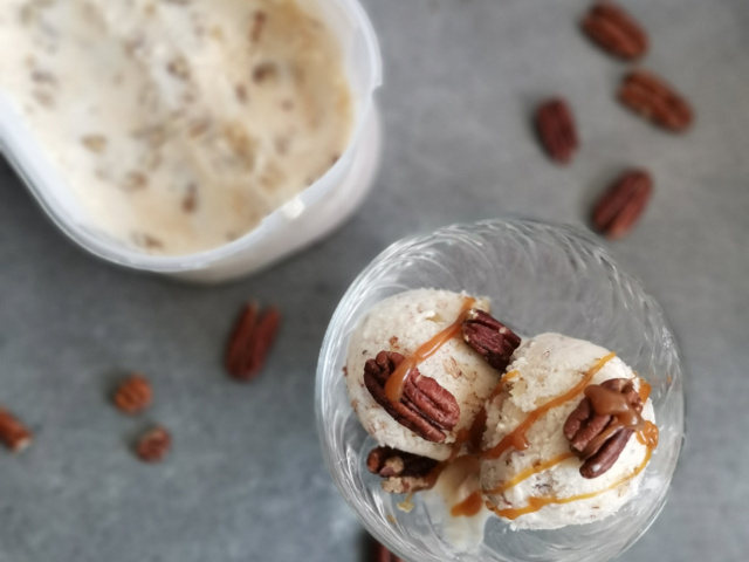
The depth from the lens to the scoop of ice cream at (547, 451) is 11.4 inches.
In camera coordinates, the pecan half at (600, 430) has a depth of 11.1 inches.
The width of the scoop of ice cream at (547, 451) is 2.1 inches.
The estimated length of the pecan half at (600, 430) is 1.1 inches.
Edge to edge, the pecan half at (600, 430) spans 0.6 inches.
